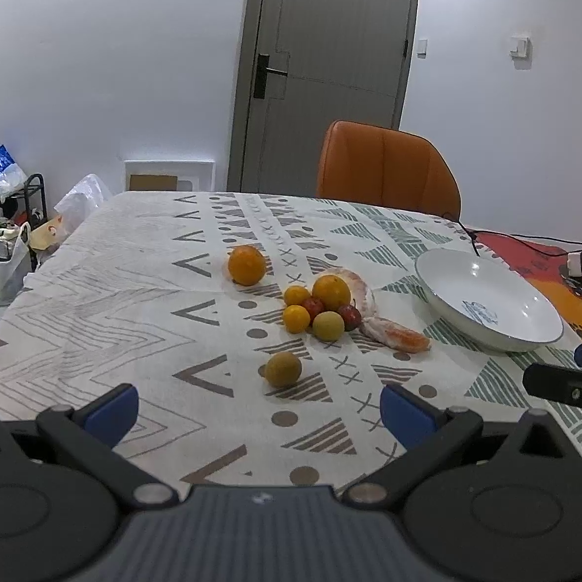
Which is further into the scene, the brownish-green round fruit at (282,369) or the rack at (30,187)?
the rack

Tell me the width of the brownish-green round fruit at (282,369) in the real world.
2.6 cm

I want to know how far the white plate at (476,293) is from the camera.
42.9 cm

